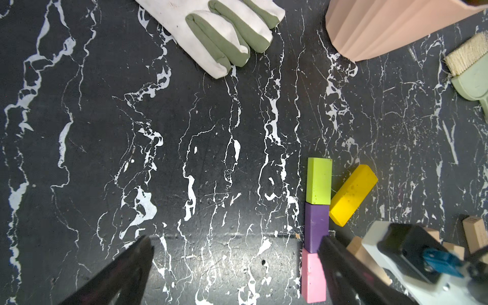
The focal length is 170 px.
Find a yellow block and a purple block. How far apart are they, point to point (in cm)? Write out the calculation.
Yellow block: at (358, 185), depth ≈ 25.1 cm
Purple block: at (316, 211), depth ≈ 23.5 cm
Difference across the image ≈ 7.6 cm
Depth difference = 25.1 − 23.5 = 1.6 cm
Straight-line distance = √(difference across the image² + depth difference²) = √(7.6² + 1.6²) = 7.8 cm
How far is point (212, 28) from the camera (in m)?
0.222
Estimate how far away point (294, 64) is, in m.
0.256
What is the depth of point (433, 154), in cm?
30.2
